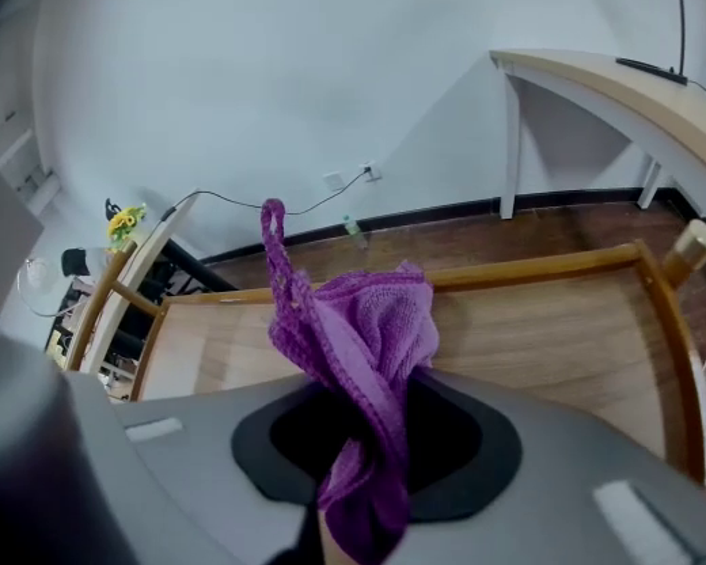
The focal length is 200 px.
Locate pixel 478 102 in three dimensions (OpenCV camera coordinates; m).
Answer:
(0.402, -0.607, 0.453)

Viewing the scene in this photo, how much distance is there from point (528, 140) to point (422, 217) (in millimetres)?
593

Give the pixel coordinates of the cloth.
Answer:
(357, 332)

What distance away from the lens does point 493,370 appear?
9.4cm

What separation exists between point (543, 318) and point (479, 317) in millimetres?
40

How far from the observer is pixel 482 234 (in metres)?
0.804

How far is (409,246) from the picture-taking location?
968 mm

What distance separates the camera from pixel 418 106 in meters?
0.537

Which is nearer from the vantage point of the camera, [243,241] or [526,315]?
[526,315]

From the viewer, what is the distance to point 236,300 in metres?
0.214

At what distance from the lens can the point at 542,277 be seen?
9.4cm

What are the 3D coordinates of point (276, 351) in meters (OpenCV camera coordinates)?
(-0.064, 0.057, 0.166)

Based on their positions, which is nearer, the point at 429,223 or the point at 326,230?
the point at 429,223

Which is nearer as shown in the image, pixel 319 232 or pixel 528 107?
pixel 528 107

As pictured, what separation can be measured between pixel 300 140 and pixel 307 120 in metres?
0.102

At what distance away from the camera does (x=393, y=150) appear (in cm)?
71.1

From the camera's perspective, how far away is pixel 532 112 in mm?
390

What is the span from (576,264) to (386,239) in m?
1.001
